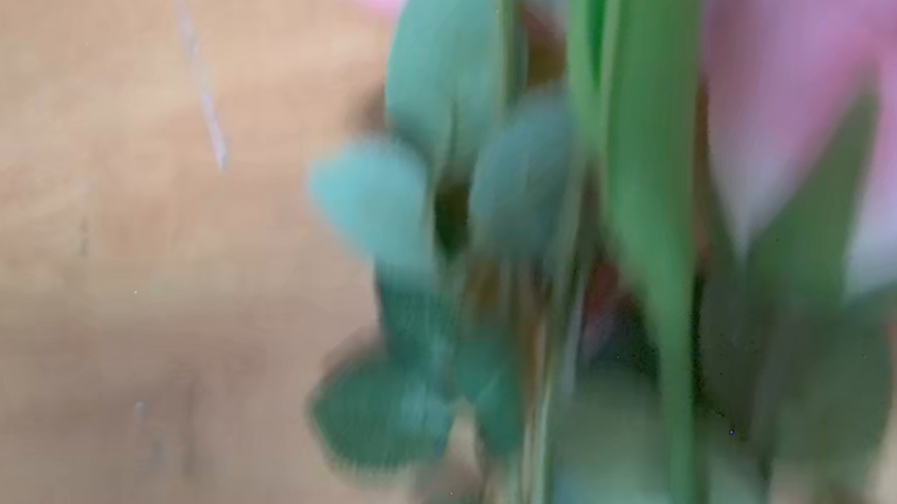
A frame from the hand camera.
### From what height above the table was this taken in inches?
The camera is at 6.1 in.

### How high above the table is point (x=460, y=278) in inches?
It's 0.8 in up.

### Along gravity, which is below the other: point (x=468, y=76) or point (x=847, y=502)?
Point (x=847, y=502) is lower.

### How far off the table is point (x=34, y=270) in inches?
It's 0.0 in up.

